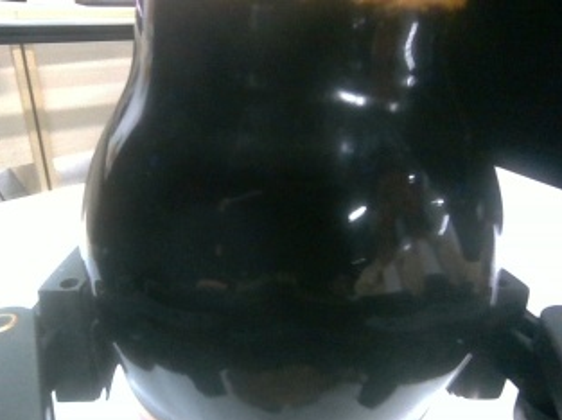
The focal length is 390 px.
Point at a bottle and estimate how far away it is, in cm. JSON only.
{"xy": [293, 205], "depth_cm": 5.7}
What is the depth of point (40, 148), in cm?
136.4
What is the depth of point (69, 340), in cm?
7.5
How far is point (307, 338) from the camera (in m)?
0.06
